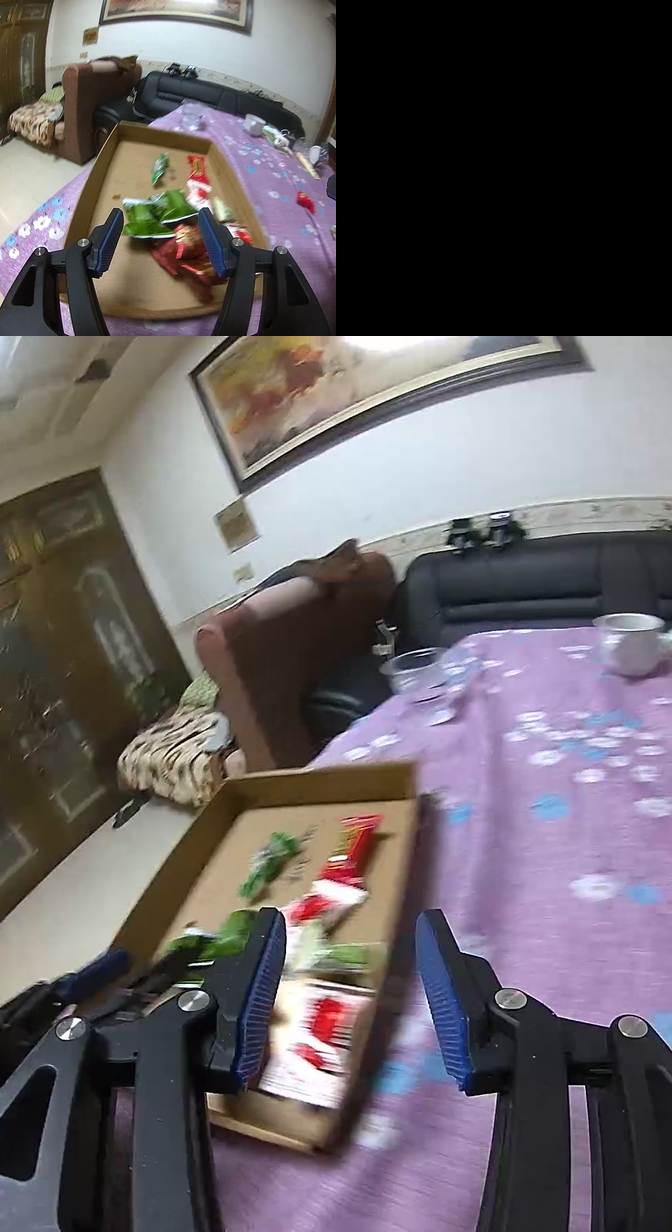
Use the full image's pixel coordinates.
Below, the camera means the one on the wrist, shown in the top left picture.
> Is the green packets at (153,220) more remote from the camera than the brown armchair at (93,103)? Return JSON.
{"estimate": false}
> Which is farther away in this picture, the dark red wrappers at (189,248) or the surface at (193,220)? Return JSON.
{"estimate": "surface at (193,220)"}
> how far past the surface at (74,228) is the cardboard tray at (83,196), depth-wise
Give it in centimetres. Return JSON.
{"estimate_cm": 2.5}
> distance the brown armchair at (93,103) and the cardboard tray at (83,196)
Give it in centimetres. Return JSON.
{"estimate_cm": 124.7}
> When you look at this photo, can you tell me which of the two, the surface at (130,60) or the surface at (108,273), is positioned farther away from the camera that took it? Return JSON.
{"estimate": "surface at (130,60)"}
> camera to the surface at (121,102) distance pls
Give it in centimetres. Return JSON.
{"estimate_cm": 133.7}
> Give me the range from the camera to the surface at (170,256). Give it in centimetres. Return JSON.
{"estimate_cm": 12.9}
